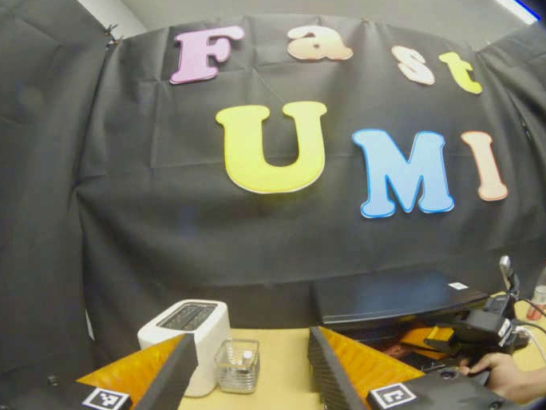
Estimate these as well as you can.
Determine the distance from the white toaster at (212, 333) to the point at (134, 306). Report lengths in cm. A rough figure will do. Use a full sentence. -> The white toaster at (212, 333) and the point at (134, 306) sit about 44 centimetres from each other.
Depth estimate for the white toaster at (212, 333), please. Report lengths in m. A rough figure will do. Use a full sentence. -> In camera coordinates, the white toaster at (212, 333) has a depth of 0.41 metres.
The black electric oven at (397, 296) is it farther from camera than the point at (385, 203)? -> No.
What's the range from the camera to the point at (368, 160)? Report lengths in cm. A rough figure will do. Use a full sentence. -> From where the picture was taken, the point at (368, 160) is about 77 centimetres away.
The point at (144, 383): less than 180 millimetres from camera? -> Yes.
